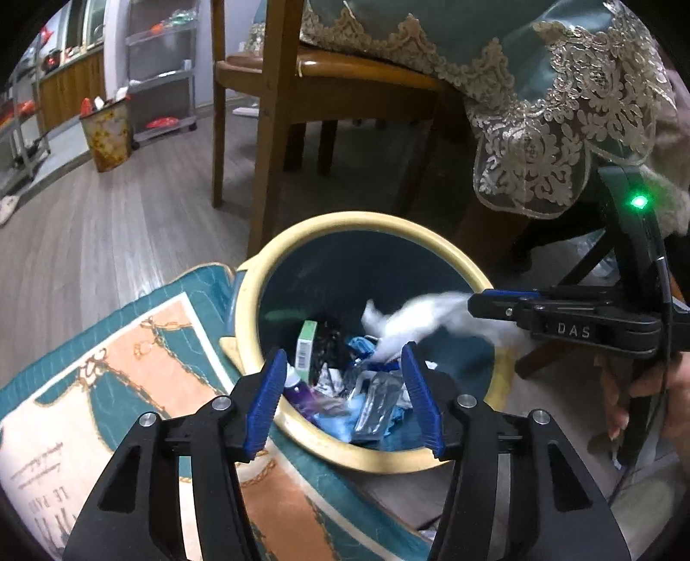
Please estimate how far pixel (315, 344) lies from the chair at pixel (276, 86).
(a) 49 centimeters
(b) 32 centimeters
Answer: (b) 32 centimeters
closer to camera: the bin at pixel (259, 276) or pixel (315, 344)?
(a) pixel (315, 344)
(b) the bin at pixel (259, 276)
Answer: (b) the bin at pixel (259, 276)
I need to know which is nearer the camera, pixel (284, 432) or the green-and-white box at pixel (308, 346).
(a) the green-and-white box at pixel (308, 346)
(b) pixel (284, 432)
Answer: (b) pixel (284, 432)
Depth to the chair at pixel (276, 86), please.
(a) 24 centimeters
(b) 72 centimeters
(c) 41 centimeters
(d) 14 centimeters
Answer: (a) 24 centimeters
